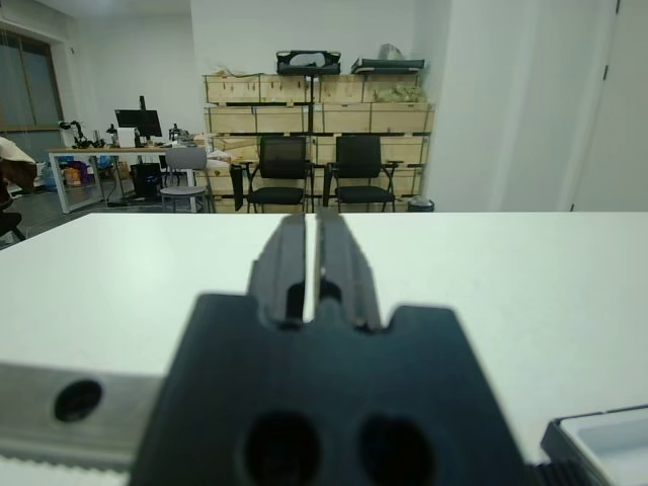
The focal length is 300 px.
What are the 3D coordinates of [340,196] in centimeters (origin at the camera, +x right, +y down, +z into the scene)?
(27.7, -38.8, 242.5)

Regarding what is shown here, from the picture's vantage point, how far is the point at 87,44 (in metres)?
4.33

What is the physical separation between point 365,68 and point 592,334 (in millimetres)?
2850

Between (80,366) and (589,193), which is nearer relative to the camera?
(80,366)

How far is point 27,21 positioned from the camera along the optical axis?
3.72 m

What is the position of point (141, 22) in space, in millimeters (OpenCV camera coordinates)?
(-2316, -3112, 4130)

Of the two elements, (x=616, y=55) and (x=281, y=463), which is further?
(x=616, y=55)

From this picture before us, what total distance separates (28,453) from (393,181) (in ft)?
9.63

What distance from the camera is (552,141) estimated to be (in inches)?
86.11

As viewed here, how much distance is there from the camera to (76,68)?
14.353ft

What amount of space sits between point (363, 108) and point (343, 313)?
296.5cm

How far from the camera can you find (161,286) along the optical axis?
0.38 meters

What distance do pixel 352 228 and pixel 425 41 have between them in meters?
2.78

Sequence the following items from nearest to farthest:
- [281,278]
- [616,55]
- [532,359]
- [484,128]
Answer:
[281,278]
[532,359]
[616,55]
[484,128]

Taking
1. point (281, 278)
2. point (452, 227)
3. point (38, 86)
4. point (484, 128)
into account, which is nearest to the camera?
point (281, 278)

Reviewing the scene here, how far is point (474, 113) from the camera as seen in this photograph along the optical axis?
2362 mm

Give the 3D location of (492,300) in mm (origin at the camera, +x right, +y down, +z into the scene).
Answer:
(206, 62, 331)

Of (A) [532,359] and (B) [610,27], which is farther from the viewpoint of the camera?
(B) [610,27]

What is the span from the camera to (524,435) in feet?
0.60

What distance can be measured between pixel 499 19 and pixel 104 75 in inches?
198.05

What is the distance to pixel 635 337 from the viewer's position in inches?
10.28

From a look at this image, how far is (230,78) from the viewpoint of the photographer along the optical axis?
9.252 ft

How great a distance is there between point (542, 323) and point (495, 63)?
8.627ft
